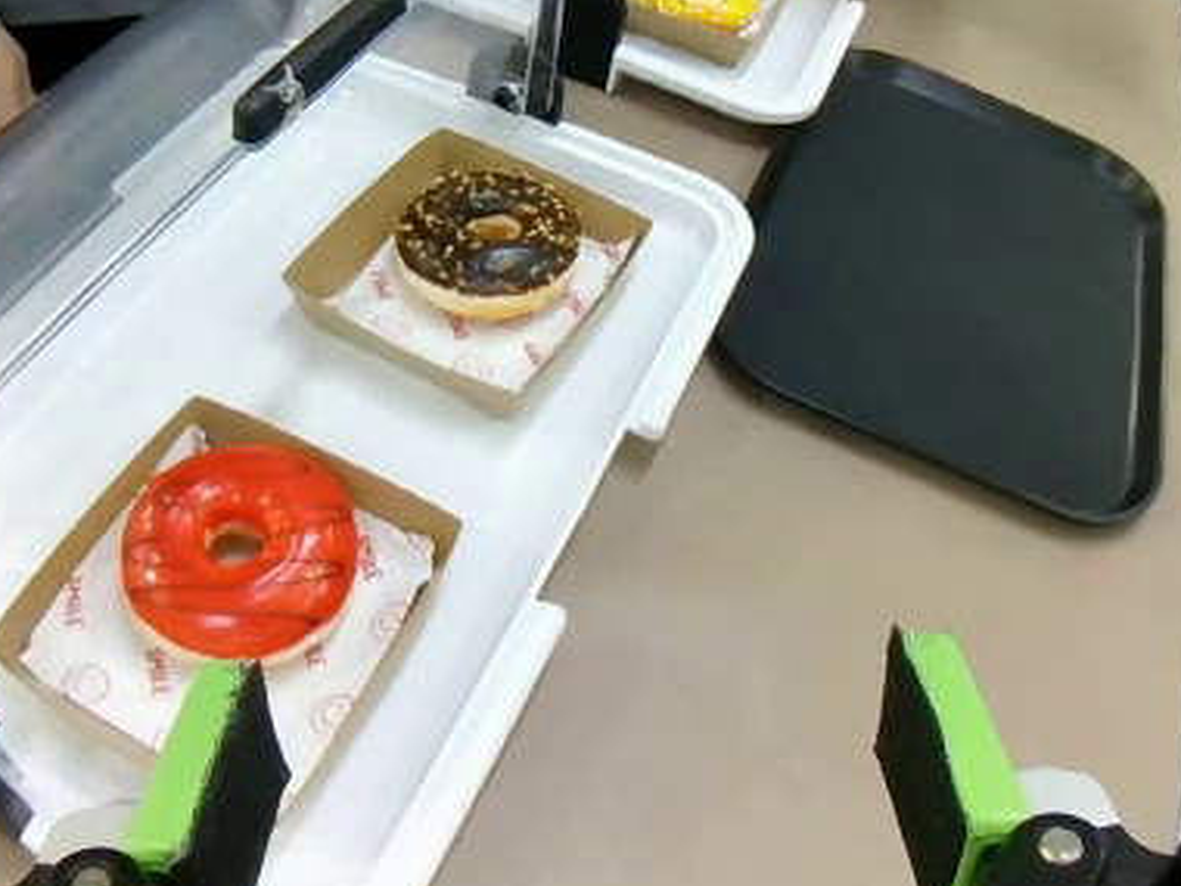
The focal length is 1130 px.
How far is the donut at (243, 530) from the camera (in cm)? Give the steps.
Actual size ≈ 9.2 cm
Opposite edges: (122, 553), (358, 553)
Size in the image = 358 - 122 = 236 px
Distance from the camera = focal length × actual size / size in the image = 1130 × 9.2 / 236 = 44.1 cm
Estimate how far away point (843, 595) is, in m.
0.47
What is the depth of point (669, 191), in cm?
60.6
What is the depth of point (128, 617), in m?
0.42
